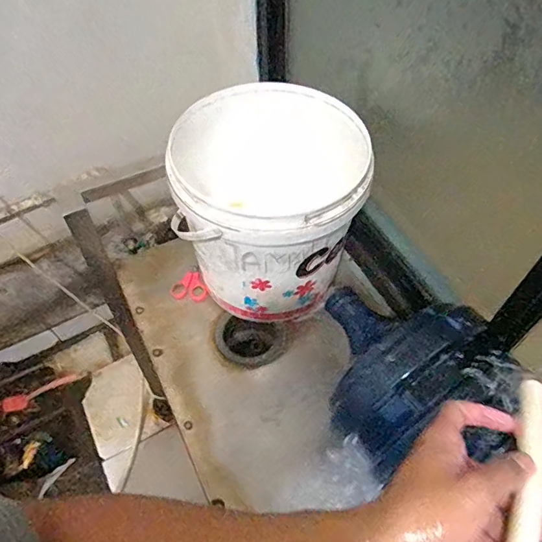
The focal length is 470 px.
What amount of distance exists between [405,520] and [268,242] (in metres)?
0.414

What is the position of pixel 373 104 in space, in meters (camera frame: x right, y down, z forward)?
(0.160, -0.260, 0.729)

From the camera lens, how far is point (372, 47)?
68.0 centimetres

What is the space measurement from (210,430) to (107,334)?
1.010 meters

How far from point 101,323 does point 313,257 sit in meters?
1.127

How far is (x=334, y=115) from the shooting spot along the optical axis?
75.6 cm

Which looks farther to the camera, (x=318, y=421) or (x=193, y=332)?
(x=193, y=332)

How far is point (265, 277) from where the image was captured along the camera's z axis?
729 millimetres

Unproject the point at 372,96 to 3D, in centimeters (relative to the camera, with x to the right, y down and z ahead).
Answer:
(15.8, -27.0, 72.5)

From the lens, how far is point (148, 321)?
87.1 cm

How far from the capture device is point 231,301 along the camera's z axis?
32.47 inches

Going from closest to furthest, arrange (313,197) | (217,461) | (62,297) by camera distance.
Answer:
(217,461) < (313,197) < (62,297)

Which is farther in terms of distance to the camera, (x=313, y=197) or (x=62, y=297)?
(x=62, y=297)

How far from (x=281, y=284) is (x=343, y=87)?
34.4cm

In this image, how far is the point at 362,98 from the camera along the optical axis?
0.747 m

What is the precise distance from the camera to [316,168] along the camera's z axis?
793 mm

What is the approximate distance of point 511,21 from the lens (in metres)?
0.458

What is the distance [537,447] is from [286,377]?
19.19 inches

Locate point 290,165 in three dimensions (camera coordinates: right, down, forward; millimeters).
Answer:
(33, -179, 795)

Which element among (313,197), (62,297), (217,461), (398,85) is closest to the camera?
(398,85)

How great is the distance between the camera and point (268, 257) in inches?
27.07

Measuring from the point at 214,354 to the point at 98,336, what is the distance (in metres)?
0.950

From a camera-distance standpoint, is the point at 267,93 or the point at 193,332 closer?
the point at 267,93
